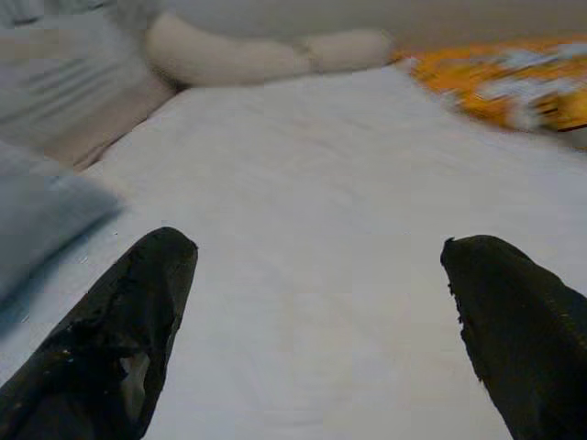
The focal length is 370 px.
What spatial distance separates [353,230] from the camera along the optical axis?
0.471 m

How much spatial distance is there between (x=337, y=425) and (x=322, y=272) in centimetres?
16.3

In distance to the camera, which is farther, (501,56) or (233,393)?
(501,56)

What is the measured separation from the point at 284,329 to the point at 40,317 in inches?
10.23

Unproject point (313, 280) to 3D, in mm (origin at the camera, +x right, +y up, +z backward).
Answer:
(21, -67, -403)

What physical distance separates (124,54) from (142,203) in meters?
0.630

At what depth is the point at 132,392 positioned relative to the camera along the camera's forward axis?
0.211 feet

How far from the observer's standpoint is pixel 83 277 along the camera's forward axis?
0.440m

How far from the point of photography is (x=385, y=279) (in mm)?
394

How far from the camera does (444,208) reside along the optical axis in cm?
49.1

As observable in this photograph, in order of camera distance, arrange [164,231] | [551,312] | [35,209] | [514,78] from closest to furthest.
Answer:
[551,312]
[164,231]
[35,209]
[514,78]

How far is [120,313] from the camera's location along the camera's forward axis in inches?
2.55

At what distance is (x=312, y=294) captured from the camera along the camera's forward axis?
1.265 ft

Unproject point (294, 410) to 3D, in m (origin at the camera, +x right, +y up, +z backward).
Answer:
(0.001, -0.150, -0.291)

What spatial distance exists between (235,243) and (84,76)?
64.8 cm

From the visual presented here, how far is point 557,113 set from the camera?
1.963ft

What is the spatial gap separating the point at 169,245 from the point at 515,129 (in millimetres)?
733

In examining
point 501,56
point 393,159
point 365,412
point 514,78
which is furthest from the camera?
point 501,56

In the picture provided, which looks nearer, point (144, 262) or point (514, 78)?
point (144, 262)

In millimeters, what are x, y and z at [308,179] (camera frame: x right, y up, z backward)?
(24, 63, -600)

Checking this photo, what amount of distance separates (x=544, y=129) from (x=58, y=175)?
2.404ft

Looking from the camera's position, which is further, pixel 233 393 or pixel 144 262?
pixel 233 393

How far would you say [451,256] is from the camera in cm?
9.8
